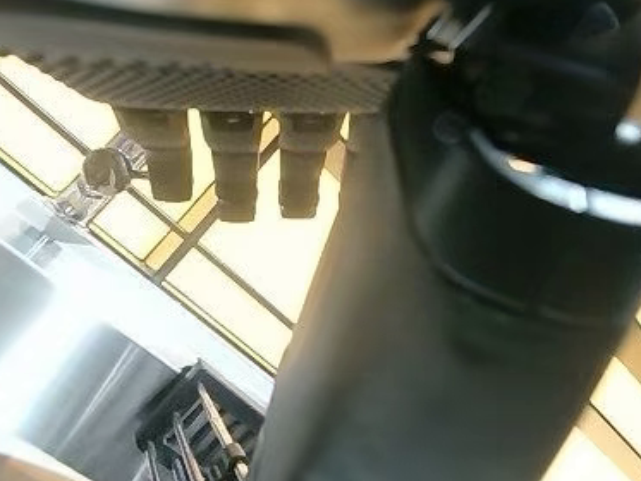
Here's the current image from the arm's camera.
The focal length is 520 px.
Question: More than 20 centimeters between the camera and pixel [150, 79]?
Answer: no

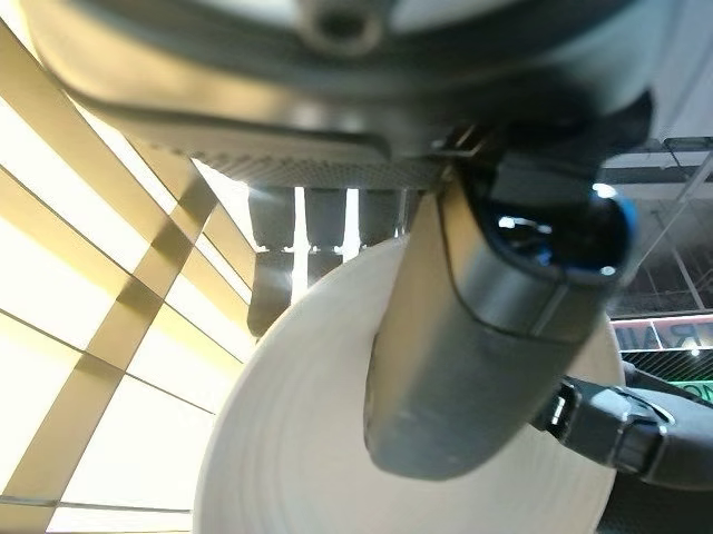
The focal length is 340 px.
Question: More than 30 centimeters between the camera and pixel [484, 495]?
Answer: no

